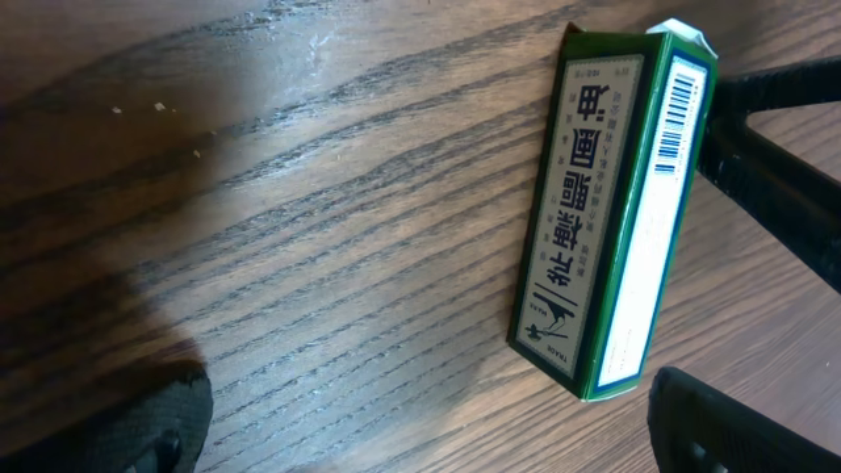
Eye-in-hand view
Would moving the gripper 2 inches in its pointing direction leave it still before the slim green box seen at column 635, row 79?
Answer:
No.
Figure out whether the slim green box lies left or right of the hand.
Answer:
The slim green box? right.
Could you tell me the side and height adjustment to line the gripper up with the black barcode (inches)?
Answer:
Approximately 2.4 inches right and 2.3 inches up.
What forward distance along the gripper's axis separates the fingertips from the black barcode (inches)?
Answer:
Around 1.4 inches to go.
